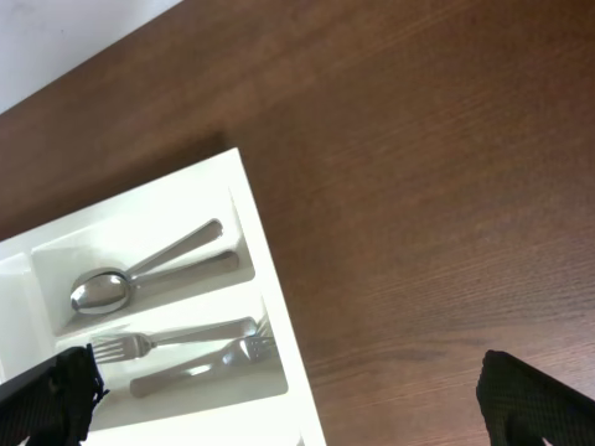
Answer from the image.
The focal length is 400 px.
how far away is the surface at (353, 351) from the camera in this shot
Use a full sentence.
Along the camera's viewing axis, the surface at (353, 351) is 0.378 m out.
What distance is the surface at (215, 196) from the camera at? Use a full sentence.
The distance from the camera to the surface at (215, 196) comes out to 0.396 m.
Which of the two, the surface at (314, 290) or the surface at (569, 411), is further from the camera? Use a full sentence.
Of the surface at (314, 290) and the surface at (569, 411), the more distant from the viewpoint is the surface at (314, 290).
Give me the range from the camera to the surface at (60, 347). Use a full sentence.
In camera coordinates, the surface at (60, 347) has a depth of 0.418 m.
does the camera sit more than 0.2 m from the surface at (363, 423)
Yes
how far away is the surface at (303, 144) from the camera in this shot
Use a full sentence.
In camera coordinates, the surface at (303, 144) has a depth of 0.391 m.
